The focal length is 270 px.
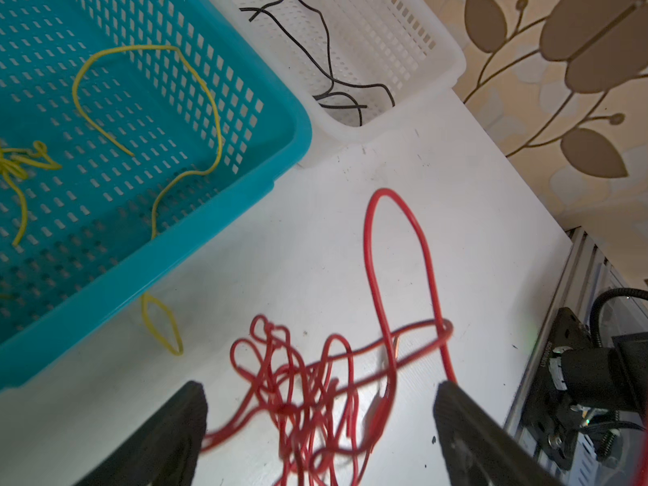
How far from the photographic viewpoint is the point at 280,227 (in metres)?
0.276

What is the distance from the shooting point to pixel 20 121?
0.215 metres

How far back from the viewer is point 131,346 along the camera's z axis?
0.198 metres

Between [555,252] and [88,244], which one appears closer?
[88,244]

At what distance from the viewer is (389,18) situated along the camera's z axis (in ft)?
1.163

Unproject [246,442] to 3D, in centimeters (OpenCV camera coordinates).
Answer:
(-5.9, 14.2, 20.6)

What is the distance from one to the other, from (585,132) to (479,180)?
0.213 m

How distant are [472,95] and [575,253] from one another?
1.111 ft

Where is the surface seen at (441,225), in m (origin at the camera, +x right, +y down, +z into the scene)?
(0.160, -0.022, 0.373)

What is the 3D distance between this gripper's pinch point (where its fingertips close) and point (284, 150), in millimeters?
140

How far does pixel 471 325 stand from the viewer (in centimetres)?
33.5

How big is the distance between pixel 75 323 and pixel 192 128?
20.1cm

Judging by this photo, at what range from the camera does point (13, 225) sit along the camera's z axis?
19.2 centimetres

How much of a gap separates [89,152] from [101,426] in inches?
7.81

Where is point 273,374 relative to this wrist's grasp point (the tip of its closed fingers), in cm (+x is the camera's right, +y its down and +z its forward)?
(-4.1, 5.3, 13.5)

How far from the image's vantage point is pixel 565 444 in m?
0.314

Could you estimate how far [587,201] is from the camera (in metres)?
0.509

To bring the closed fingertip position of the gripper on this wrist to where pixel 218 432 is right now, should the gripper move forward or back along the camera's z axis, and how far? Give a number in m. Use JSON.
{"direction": "forward", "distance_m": 0.107}

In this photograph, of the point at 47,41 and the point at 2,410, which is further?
the point at 47,41

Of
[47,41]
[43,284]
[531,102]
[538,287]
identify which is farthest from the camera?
[531,102]

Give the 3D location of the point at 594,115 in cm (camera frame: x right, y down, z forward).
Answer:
(44.6, -19.7, 45.0)

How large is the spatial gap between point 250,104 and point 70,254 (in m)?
0.170

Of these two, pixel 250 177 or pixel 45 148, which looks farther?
pixel 45 148

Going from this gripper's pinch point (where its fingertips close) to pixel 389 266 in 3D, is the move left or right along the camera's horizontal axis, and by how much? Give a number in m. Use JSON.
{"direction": "right", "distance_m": 0.077}

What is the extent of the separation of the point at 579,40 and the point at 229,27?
53.7cm

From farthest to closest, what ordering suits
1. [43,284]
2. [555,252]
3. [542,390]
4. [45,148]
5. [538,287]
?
[555,252]
[538,287]
[542,390]
[45,148]
[43,284]

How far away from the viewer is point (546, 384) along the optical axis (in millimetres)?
332
